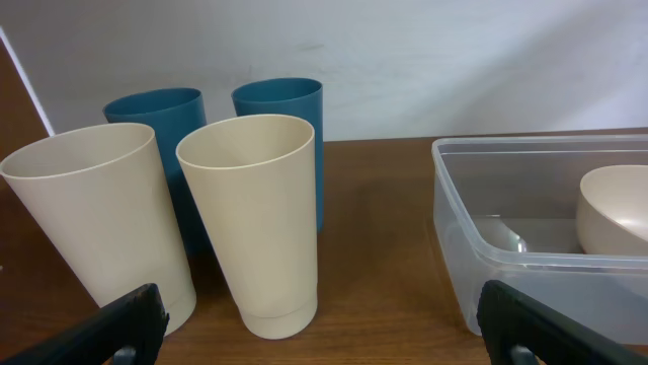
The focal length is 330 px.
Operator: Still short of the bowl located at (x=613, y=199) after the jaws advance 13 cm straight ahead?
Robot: yep
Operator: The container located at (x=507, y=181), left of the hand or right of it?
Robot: right
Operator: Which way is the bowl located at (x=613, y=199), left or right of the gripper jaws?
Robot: right
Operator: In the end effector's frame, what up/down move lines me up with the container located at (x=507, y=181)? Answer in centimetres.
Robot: down by 8.8 cm
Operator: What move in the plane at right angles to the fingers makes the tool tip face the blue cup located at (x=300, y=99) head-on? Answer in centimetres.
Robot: left by 2.1 cm and up by 1.1 cm
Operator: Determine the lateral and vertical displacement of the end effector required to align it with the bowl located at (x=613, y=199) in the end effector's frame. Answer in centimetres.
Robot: right by 30.3 cm and down by 9.3 cm
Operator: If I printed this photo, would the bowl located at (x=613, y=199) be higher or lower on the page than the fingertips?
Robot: higher
